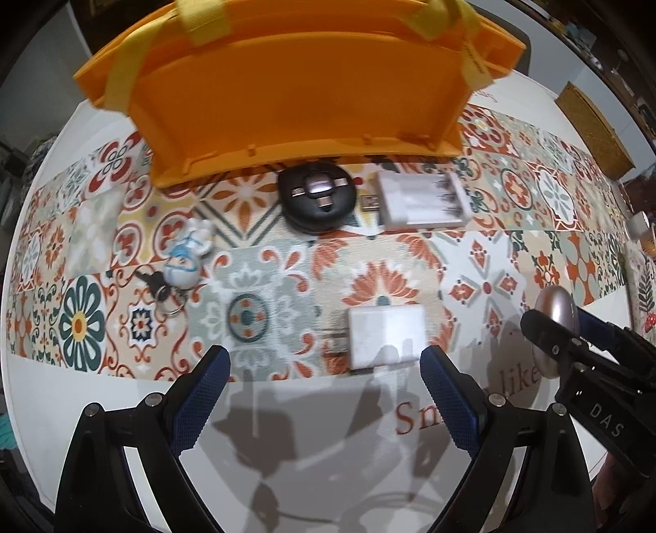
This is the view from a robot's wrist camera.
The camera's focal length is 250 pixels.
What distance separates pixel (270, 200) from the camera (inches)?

It's about 7.3 in away.

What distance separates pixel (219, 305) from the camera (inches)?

It's about 6.4 in away.

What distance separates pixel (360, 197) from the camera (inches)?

It's about 7.2 in away.

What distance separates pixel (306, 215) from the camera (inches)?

It's about 6.2 in away.

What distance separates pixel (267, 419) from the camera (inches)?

It's about 5.7 in away.

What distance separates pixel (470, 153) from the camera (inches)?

It's about 8.3 in away.

